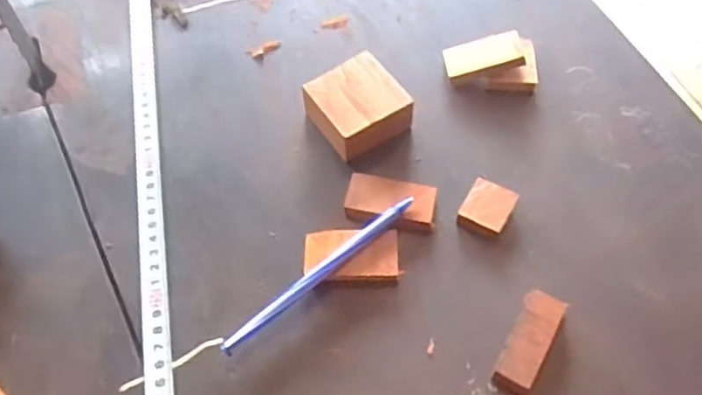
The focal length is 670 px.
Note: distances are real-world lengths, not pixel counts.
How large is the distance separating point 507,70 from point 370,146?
0.380 feet

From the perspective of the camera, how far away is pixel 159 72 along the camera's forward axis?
48.5 centimetres

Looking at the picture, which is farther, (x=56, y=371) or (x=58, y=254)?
(x=58, y=254)

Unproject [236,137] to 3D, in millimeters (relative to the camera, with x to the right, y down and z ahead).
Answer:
(-78, -41, 452)

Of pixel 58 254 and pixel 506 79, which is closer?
pixel 58 254

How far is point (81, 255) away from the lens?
1.340 feet

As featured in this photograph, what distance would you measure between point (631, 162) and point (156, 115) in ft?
1.06

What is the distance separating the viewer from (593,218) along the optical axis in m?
0.41

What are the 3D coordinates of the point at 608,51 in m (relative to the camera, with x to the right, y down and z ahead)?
(0.194, -0.110, 0.493)

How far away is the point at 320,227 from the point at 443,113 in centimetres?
12.5

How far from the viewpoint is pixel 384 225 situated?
0.40 meters

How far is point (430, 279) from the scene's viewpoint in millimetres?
392

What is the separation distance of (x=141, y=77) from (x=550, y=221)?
30.3cm

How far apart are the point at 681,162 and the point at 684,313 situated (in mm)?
109

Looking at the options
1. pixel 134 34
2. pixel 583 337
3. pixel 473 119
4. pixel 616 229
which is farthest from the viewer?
pixel 134 34

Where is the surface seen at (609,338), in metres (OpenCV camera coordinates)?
(0.143, 0.078, 0.370)

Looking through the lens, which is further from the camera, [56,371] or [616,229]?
[616,229]

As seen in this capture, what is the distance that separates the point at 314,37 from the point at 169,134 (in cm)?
13.3

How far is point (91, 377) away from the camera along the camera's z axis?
36.9 centimetres

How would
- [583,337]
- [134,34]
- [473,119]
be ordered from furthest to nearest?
[134,34]
[473,119]
[583,337]

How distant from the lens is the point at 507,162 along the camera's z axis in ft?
1.43

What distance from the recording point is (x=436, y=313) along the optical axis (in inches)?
15.03

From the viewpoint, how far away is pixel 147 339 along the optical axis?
1.241ft
